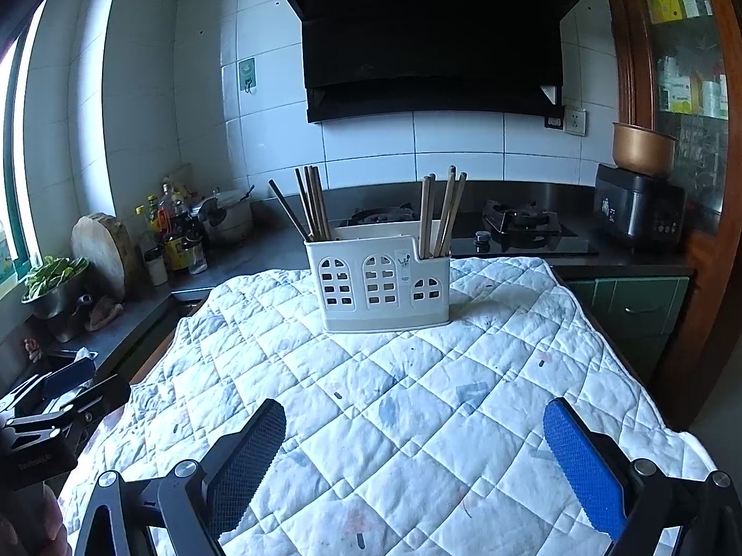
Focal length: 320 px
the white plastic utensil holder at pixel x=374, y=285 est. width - 18.6 centimeters
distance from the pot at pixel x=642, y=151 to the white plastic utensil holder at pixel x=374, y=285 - 86.4 centimeters
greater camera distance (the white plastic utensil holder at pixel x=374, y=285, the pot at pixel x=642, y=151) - the pot
